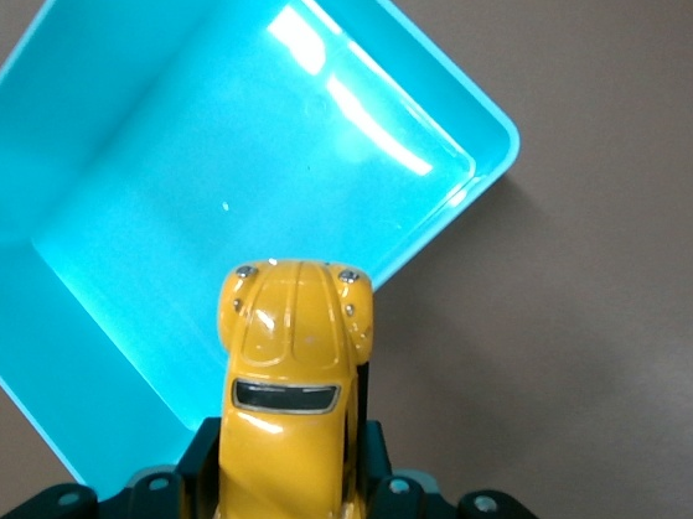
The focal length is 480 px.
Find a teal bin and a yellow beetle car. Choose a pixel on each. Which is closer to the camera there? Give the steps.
Teal bin: at (175, 130), depth ≈ 36.1 cm
Yellow beetle car: at (294, 318), depth ≈ 14.1 cm
Comparison: 14.1 < 36.1
Closer to the camera: yellow beetle car
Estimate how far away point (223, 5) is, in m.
0.339
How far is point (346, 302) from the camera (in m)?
0.145
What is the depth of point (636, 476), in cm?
31.2
